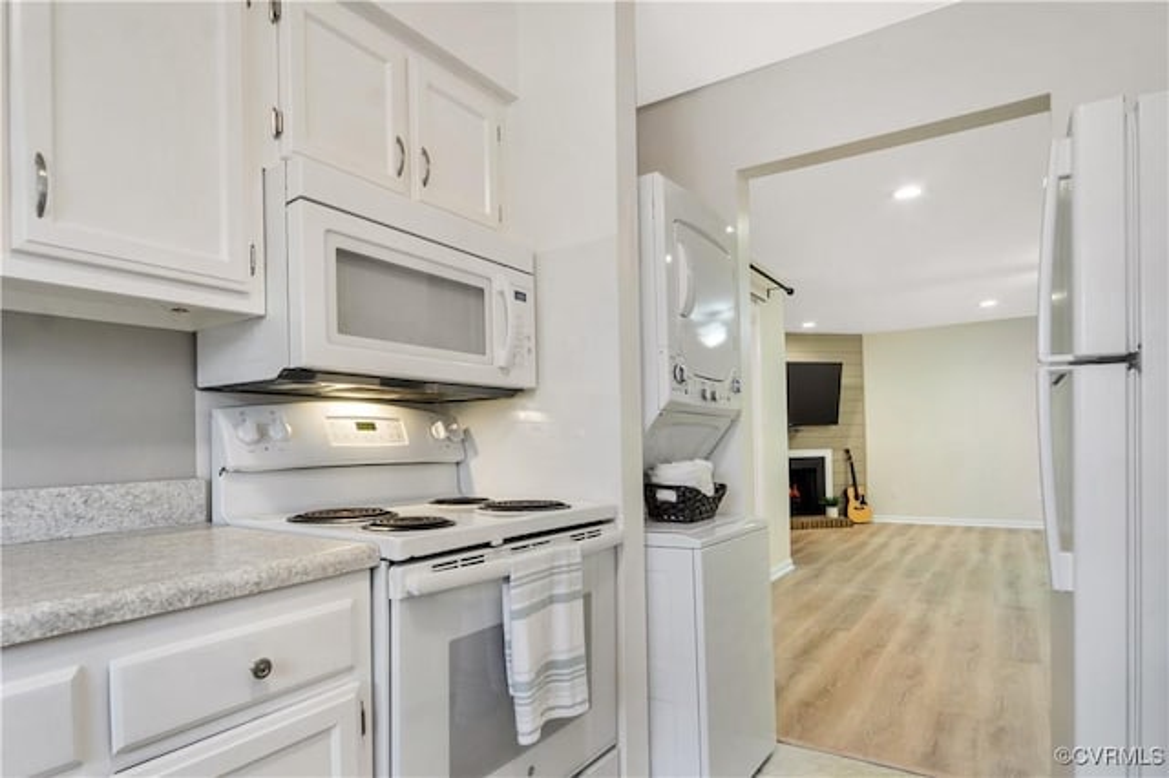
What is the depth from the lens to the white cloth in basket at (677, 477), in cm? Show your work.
Edge pixels: (648, 472), (715, 486)
Real size across the line of sight ≈ 22.1 cm
Apparent size = sqrt((715 - 648)^2 + (486 - 472)^2) = 68 px
Focal length ≈ 670 px
Distance = focal length * real size / apparent size = 670 * 22.1 / 68 = 217.8 cm
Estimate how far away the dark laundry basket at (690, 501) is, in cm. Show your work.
Edge pixels: (644, 496), (724, 497)
Real size across the line of sight ≈ 25.3 cm
Apparent size = sqrt((724 - 644)^2 + (497 - 496)^2) = 80 px
Distance = focal length * real size / apparent size = 670 * 25.3 / 80 = 211.9 cm
